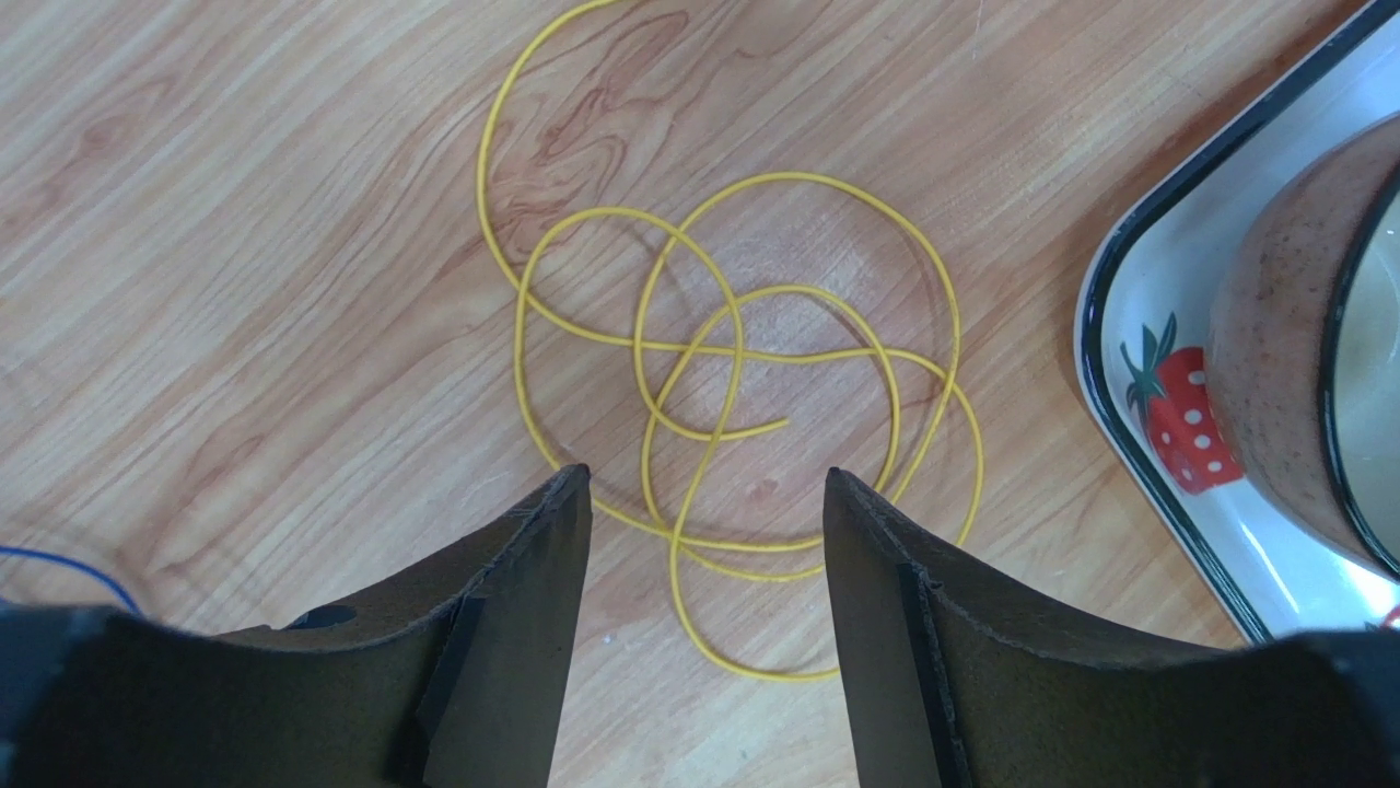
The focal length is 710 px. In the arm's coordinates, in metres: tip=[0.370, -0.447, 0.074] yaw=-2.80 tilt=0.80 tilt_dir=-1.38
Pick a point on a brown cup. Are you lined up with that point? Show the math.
Brown cup: pixel (1281, 302)
Where the gripper would land if lowered straight down: (678, 449)
Offset right in the image: about 0.138 m
Offset up in the image: about 0.041 m
Image right, in the arm's axes = (cos(yaw), sin(yaw)) = (cos(-2.80), sin(-2.80)) = (-0.942, -0.335)
Image up, in the arm's axes = (-sin(yaw), cos(yaw)) = (0.335, -0.942)
Move = offset right * image right + offset up * image up = 0.138 * (-0.942, -0.335) + 0.041 * (0.335, -0.942) = (-0.116, -0.085) m
Goal = tip + move = (0.370, -0.447) + (-0.116, -0.085) = (0.254, -0.532) m
Distance to move = sqrt((-0.116)^2 + (-0.085)^2) = 0.144 m
Lined up (within 0.02 m)? 0.144 >= 0.02, so no
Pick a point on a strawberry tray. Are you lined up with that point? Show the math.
Strawberry tray: pixel (1285, 583)
Where the gripper would land if lowered straight down: (678, 449)
Offset right in the image: about 0.208 m
Offset up in the image: about -0.050 m
Image right, in the arm's axes = (cos(yaw), sin(yaw)) = (cos(-2.80), sin(-2.80)) = (-0.942, -0.335)
Image up, in the arm's axes = (-sin(yaw), cos(yaw)) = (0.335, -0.942)
Move = offset right * image right + offset up * image up = 0.208 * (-0.942, -0.335) + (-0.050) * (0.335, -0.942) = (-0.213, -0.023) m
Goal = tip + move = (0.370, -0.447) + (-0.213, -0.023) = (0.157, -0.470) m
Distance to move = sqrt((-0.213)^2 + (-0.023)^2) = 0.214 m
Lined up (within 0.02 m)? 0.214 >= 0.02, so no
